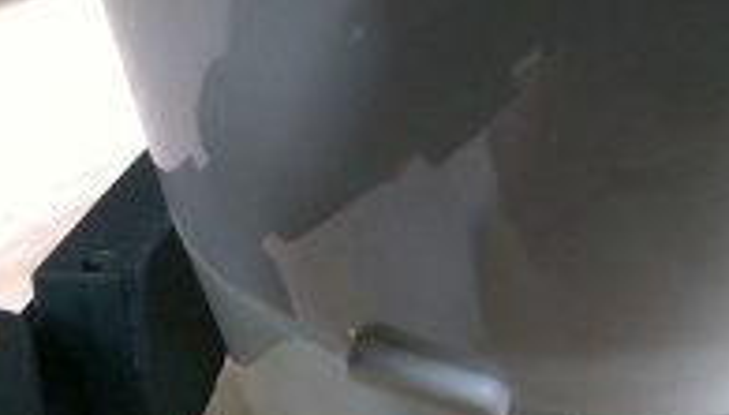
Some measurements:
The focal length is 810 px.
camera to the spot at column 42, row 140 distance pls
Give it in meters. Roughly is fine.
0.14 m

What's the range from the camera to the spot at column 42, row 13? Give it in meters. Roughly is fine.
0.16 m

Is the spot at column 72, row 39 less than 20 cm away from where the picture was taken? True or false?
true

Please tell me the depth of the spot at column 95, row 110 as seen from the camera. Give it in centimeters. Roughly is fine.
15 cm

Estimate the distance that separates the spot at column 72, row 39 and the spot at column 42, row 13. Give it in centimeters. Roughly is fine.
1 cm

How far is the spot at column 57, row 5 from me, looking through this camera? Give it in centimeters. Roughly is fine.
16 cm

